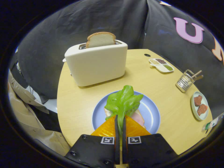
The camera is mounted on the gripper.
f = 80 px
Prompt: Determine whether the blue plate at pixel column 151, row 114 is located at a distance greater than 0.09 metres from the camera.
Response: Yes.

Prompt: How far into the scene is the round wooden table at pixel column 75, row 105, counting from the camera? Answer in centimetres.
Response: 25.4

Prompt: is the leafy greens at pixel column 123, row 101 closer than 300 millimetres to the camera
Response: Yes.

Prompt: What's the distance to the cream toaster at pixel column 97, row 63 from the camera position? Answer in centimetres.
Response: 24.2

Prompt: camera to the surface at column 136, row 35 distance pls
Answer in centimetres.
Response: 62.5

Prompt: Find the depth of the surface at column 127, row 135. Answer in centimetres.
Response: 7.1

